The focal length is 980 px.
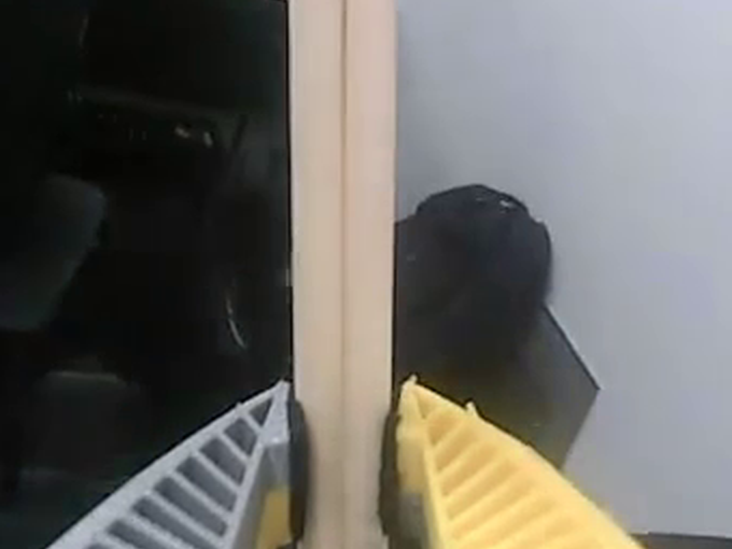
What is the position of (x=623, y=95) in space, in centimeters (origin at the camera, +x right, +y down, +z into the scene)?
(19.6, -13.6, 73.5)

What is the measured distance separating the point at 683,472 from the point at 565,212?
228mm

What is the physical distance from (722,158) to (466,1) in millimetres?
362

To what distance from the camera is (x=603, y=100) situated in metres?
0.76

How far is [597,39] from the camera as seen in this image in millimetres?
761

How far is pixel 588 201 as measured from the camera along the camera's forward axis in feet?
2.52

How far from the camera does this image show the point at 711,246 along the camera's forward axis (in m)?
0.66

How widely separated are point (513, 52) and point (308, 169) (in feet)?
2.49

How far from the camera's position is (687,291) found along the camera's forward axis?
2.219 ft

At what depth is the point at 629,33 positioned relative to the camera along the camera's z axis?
0.73m

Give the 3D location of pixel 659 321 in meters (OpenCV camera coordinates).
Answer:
(0.212, 0.034, 0.700)

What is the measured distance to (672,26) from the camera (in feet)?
2.27

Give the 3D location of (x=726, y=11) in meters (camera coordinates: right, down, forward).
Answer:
(0.244, -0.178, 0.649)

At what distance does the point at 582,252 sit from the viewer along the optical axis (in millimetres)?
774

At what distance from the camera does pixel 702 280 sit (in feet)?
2.18
